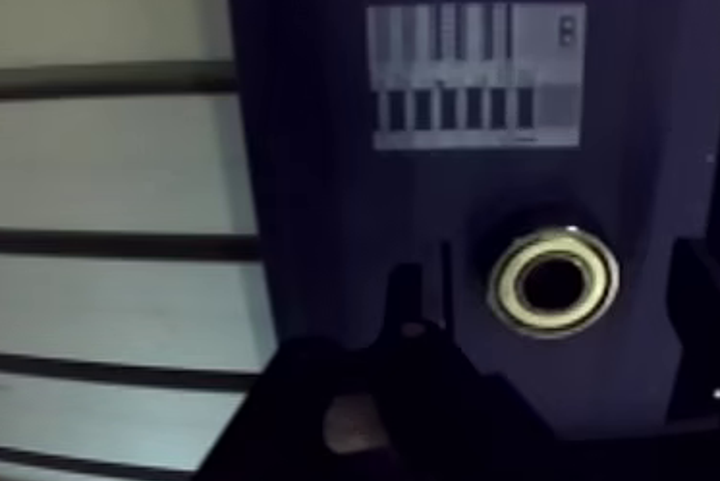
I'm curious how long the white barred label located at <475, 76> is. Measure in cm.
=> Roughly 5.0 cm
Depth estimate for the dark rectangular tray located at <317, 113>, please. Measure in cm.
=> Roughly 17.4 cm
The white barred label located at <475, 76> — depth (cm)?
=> Roughly 17.1 cm
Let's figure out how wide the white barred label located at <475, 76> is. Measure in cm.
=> Roughly 3.6 cm
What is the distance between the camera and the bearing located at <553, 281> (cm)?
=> Roughly 19.1 cm
